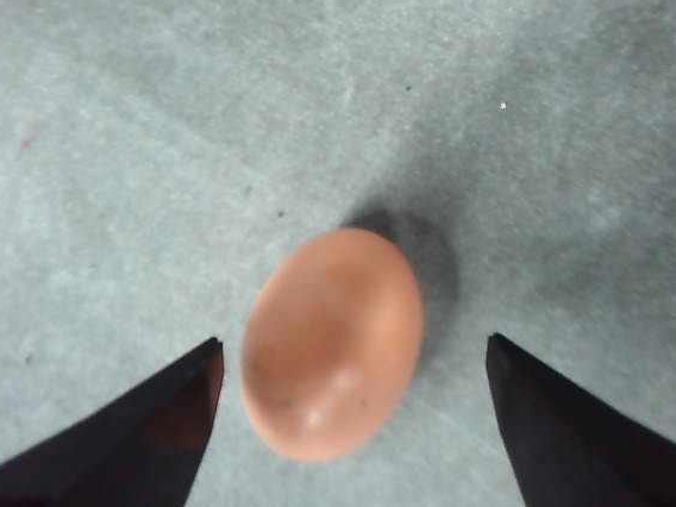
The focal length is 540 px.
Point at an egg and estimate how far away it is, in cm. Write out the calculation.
Location: (333, 333)
Endpoints: (293, 457), (368, 231)
Size in pixels = sqrt((368 - 293)^2 + (457 - 231)^2) = 238 px
Real size ≈ 5.4 cm
Distance from the camera = focal length * real size / size in pixels = 540 * 5.4 / 238 = 12.3 cm
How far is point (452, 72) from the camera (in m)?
0.145
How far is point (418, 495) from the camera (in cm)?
15.2
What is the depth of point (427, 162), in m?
0.147
